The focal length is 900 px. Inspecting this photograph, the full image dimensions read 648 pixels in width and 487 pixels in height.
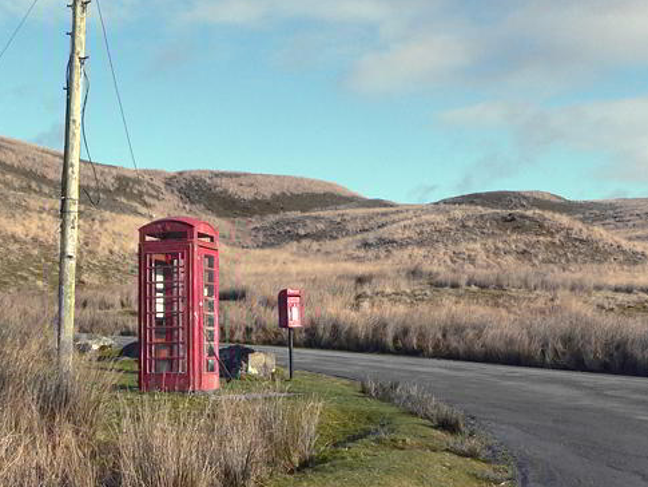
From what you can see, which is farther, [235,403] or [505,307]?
[505,307]

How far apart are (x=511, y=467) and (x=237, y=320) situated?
21.5 meters

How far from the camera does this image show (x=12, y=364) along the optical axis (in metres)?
9.67

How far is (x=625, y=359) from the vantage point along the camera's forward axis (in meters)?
21.2

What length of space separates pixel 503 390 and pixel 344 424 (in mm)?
5750

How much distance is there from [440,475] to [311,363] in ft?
39.0

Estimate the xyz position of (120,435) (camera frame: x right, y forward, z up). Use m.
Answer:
(-1.64, 7.29, -1.55)

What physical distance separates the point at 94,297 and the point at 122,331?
10221 mm

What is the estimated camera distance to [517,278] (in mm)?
41250

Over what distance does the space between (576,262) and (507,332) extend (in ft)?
141

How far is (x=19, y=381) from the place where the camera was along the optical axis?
8.85 metres

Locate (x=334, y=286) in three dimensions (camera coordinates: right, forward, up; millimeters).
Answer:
(458, 40263, -1924)

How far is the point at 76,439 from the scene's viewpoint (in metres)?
7.62

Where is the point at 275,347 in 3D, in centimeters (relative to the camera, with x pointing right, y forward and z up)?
(-139, 2592, -296)

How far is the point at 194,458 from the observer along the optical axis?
6903 millimetres

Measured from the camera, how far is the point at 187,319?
13115mm

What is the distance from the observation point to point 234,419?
823cm

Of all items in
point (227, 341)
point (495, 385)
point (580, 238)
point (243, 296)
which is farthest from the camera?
point (580, 238)

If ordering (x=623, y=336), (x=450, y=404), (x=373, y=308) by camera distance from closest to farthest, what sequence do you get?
(x=450, y=404) < (x=623, y=336) < (x=373, y=308)

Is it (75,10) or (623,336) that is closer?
(75,10)

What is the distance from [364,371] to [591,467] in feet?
30.2

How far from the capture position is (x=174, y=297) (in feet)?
44.1

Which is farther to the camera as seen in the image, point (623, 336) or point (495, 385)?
point (623, 336)
